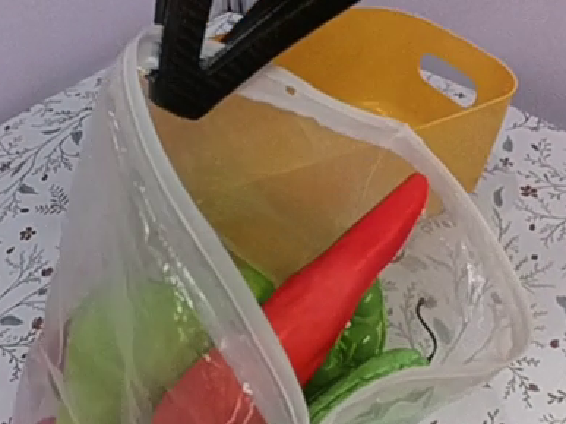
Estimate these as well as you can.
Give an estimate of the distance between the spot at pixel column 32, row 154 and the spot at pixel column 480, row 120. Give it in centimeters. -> 46.2
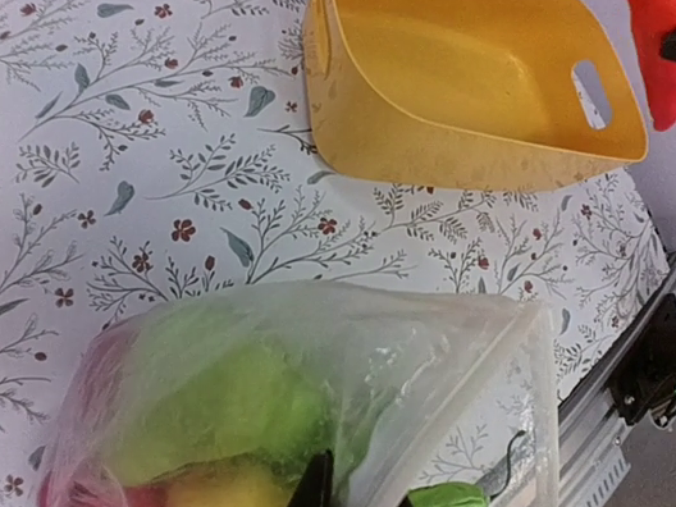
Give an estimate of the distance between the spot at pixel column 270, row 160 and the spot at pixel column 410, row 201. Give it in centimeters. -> 11.8
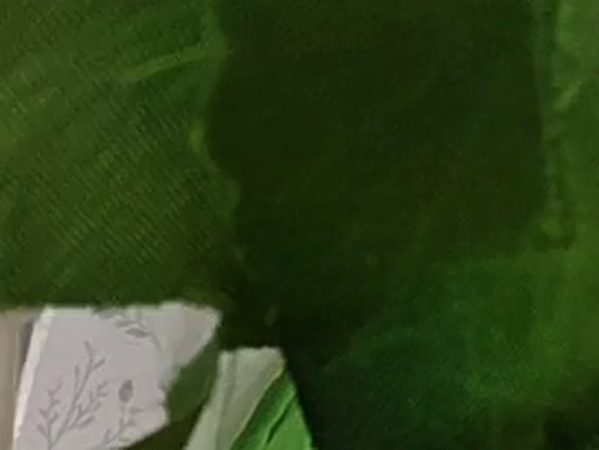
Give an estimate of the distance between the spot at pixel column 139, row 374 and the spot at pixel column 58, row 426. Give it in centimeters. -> 3.6
